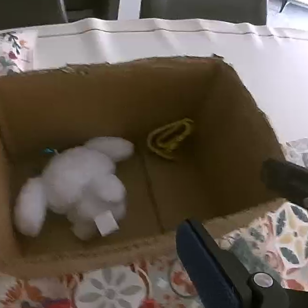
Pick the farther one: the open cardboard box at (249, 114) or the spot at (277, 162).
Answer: The open cardboard box at (249, 114) sits farther back.
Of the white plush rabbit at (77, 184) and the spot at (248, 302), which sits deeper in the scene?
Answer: The white plush rabbit at (77, 184), I'd say.
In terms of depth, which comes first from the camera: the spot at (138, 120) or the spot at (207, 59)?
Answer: That would be the spot at (207, 59).
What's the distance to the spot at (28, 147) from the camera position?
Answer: Roughly 29.2 centimetres from the viewpoint.
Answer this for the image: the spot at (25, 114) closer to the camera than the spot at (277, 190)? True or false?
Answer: False.
